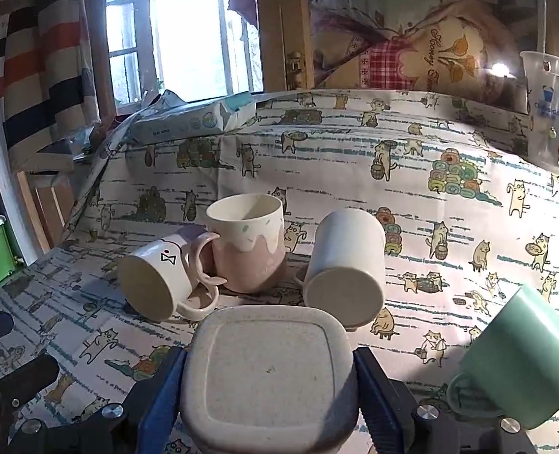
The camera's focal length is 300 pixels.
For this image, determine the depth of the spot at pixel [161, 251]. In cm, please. approx. 28.4 centimetres
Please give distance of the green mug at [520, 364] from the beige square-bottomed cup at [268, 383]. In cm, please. approx. 17.7 centimetres
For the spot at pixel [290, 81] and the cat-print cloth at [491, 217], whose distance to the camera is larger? the spot at pixel [290, 81]
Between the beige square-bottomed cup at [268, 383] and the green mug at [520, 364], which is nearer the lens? the beige square-bottomed cup
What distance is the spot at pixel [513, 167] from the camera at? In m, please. approx. 0.304 metres
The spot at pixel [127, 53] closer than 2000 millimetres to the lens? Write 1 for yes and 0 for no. 1
